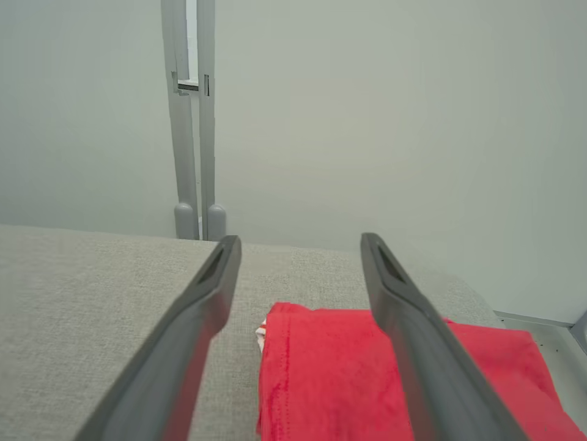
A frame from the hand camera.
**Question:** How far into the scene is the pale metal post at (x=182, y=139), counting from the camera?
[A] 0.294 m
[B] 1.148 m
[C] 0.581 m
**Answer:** C

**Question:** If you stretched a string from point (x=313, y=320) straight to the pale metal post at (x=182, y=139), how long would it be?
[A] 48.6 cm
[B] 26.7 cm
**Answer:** A

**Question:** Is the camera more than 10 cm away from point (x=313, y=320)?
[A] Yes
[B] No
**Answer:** A

